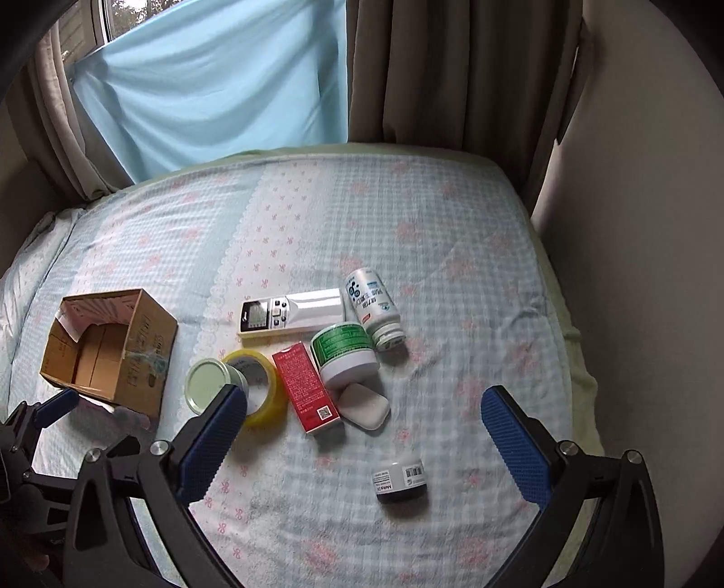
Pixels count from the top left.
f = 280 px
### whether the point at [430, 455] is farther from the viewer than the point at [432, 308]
no

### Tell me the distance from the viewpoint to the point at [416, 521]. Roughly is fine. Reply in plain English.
Close to 232 mm.

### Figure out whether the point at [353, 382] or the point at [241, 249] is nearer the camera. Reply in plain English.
The point at [353, 382] is nearer the lens.

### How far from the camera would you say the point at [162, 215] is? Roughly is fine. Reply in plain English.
Close to 545 mm.

